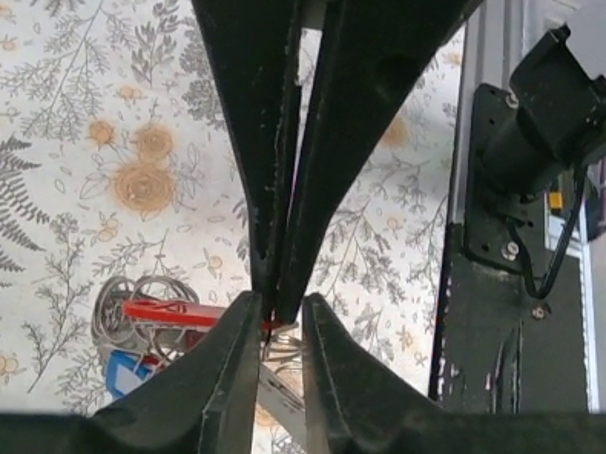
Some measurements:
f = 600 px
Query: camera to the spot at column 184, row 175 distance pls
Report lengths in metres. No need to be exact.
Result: 0.45 m
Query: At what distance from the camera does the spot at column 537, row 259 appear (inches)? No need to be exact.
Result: 19 in
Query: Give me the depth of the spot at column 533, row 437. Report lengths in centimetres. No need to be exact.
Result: 3 cm
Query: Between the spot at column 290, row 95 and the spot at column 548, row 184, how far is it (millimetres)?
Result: 447 mm
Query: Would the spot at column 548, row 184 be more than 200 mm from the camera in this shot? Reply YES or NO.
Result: YES
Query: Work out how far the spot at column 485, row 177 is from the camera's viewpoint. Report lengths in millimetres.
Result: 519 mm
